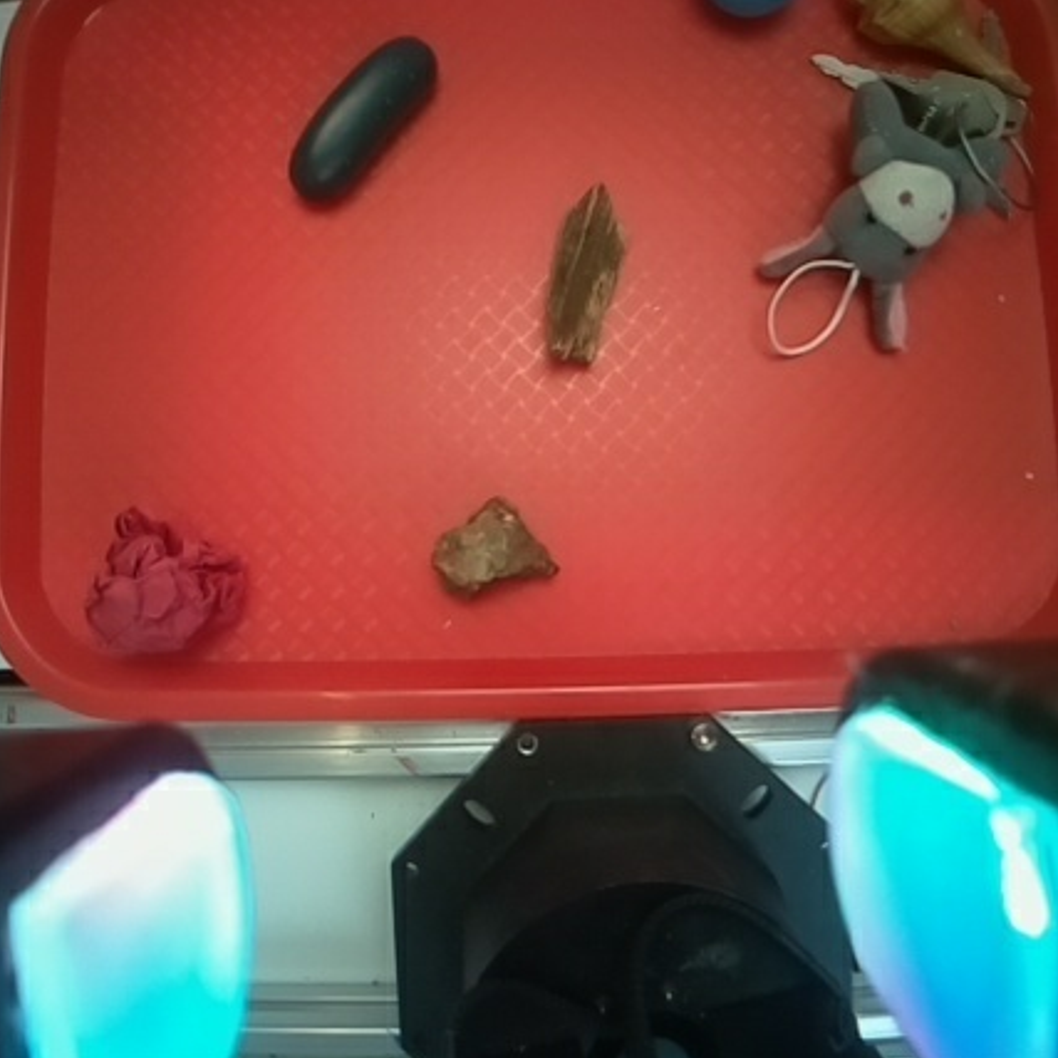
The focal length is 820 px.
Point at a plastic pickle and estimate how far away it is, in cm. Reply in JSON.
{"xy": [362, 120], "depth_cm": 28.7}
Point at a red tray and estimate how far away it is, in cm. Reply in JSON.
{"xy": [288, 424], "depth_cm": 29.5}
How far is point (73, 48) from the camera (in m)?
0.31
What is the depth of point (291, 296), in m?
0.30
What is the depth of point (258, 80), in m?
0.31
